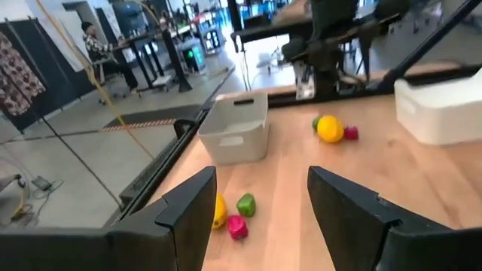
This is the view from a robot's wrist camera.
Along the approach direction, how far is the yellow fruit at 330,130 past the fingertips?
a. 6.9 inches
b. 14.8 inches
b. 14.8 inches
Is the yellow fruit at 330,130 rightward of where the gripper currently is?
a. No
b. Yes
b. Yes
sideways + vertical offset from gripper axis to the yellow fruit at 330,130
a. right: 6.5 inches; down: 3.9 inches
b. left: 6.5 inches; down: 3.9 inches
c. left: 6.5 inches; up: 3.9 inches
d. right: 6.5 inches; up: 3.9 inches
a. right: 6.5 inches; down: 3.9 inches
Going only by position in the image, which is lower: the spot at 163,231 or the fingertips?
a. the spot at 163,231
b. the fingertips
a. the spot at 163,231
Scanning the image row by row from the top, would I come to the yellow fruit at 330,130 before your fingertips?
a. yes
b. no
a. yes
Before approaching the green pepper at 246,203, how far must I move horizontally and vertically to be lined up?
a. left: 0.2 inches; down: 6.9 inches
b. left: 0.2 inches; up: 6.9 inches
a. left: 0.2 inches; down: 6.9 inches
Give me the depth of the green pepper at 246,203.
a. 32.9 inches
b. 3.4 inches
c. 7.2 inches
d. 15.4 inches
d. 15.4 inches
